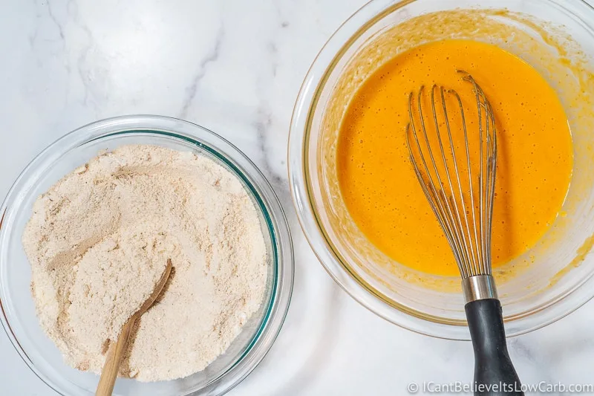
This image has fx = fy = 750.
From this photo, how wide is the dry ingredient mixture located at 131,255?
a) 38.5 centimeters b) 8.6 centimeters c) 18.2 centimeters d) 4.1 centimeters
c
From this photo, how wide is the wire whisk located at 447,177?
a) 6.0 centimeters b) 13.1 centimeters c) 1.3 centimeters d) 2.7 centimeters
a
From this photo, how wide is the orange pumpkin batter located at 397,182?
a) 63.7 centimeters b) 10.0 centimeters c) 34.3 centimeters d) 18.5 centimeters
d
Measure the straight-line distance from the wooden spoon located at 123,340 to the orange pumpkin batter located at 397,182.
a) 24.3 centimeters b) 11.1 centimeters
a
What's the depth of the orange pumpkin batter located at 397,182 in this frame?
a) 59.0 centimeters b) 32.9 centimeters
a
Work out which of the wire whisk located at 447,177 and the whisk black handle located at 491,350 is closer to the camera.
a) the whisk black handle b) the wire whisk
a
